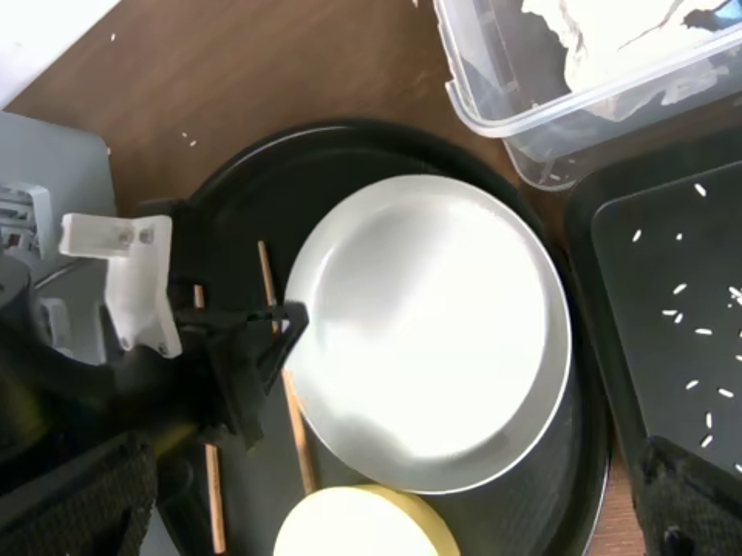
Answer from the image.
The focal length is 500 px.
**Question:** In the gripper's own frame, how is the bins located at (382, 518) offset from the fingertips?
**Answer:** Left: 0.6 cm, down: 17.4 cm and forward: 13.1 cm

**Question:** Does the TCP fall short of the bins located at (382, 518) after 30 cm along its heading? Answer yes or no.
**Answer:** No

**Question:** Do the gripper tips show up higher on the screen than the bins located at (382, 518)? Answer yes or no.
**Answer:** Yes

